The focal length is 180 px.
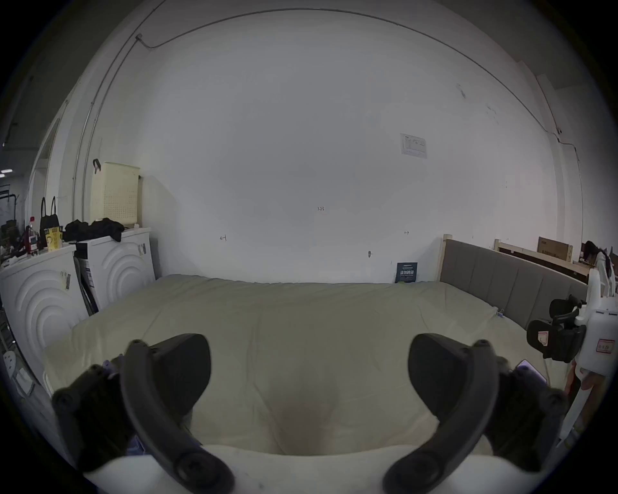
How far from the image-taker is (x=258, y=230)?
44.65 inches

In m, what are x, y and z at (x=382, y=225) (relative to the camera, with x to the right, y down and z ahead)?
(0.483, -0.146, 1.145)

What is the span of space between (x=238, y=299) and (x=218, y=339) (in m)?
0.308

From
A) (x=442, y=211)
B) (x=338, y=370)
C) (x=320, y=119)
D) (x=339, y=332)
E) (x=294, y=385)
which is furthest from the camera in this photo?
(x=442, y=211)

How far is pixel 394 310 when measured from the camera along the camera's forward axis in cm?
75.9

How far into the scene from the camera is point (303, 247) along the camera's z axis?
115.8 cm

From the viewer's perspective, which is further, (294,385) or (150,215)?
(150,215)

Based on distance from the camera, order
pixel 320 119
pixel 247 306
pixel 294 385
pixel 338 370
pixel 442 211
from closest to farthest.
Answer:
pixel 294 385, pixel 338 370, pixel 247 306, pixel 320 119, pixel 442 211

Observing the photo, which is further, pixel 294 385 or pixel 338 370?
pixel 338 370

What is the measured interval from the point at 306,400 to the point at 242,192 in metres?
1.123

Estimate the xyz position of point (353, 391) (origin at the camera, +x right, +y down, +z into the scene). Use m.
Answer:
(0.113, 0.365, 0.363)

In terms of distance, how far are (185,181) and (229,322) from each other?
3.420 feet

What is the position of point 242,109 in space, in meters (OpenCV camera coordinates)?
(-0.467, -0.961, 0.979)

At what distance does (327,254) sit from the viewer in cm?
117.0

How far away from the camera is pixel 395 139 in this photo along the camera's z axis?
1.035 m

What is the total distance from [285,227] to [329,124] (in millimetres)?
743

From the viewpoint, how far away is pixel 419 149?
3.431 ft

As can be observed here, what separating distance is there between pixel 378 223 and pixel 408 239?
0.867ft

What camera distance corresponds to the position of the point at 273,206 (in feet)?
3.641

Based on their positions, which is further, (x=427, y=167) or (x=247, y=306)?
(x=427, y=167)

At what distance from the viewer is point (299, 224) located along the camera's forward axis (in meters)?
1.132

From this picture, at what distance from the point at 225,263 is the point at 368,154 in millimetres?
1201

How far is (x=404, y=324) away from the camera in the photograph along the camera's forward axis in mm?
641
